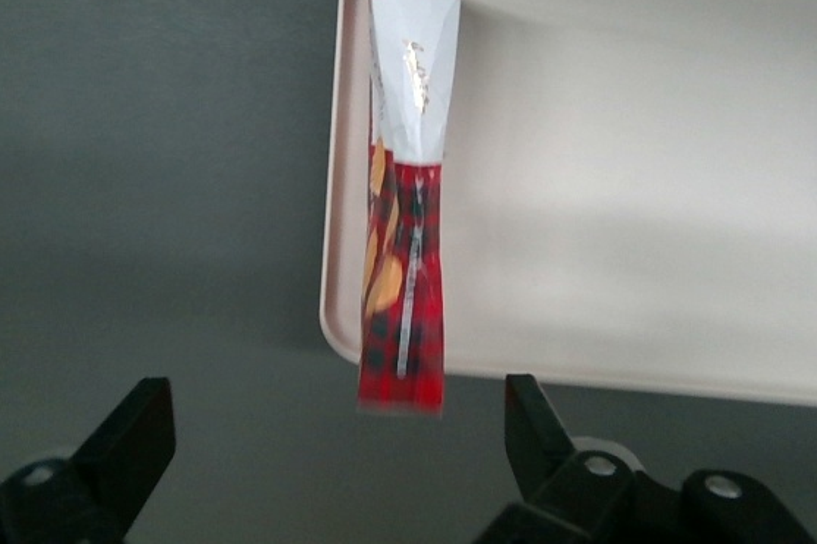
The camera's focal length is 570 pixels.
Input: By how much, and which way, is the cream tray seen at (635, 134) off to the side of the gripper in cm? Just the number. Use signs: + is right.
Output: +16.6
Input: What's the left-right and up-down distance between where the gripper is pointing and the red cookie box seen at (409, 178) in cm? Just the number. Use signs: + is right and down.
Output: [+2.7, -4.6]
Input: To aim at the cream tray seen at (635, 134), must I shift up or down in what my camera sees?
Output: up
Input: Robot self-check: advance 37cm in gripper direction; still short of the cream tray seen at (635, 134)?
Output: no
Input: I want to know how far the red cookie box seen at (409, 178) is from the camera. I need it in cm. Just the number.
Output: 25.2
